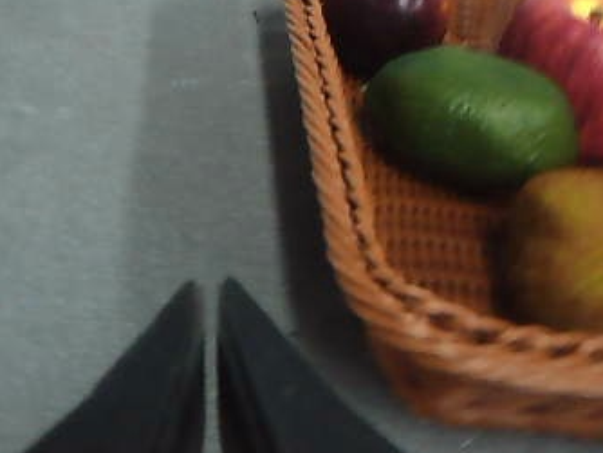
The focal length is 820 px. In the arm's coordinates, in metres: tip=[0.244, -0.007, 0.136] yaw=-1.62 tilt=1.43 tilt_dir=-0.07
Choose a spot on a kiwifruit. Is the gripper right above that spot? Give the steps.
Kiwifruit: pixel (598, 249)
Going straight down, the gripper lands: below the picture
Error right in the picture ≈ 0.128 m
Error up in the picture ≈ 0.109 m
Picture right, in the arm's axes = (cos(yaw), sin(yaw)) = (cos(-1.62), sin(-1.62)) = (-0.049, -0.999)
Picture up, in the arm's axes = (-sin(yaw), cos(yaw)) = (0.999, -0.049)
Move = error right × picture right + error up × picture up = 0.128 × (-0.049, -0.999) + 0.109 × (0.999, -0.049) = (0.103, -0.133) m
Goal = tip + move = (0.244, -0.007) + (0.103, -0.133) = (0.347, -0.140) m
Length of the move = √(0.103² + (-0.133)²) = 0.168 m
Lined up (within 0.02 m)? 0.168 ≥ 0.02, so no
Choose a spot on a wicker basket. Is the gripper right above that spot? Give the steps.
Wicker basket: pixel (486, 351)
Going straight down, the gripper lands: below the picture
Error right in the picture ≈ 0.074 m
Error up in the picture ≈ 0.055 m
Picture right, in the arm's axes = (cos(yaw), sin(yaw)) = (cos(-1.62), sin(-1.62)) = (-0.049, -0.999)
Picture up, in the arm's axes = (-sin(yaw), cos(yaw)) = (0.999, -0.049)
Move = error right × picture right + error up × picture up = 0.074 × (-0.049, -0.999) + 0.055 × (0.999, -0.049) = (0.051, -0.077) m
Goal = tip + move = (0.244, -0.007) + (0.051, -0.077) = (0.295, -0.084) m
Length of the move = √(0.051² + (-0.077)²) = 0.092 m
Lined up (within 0.02 m)? 0.092 ≥ 0.02, so no
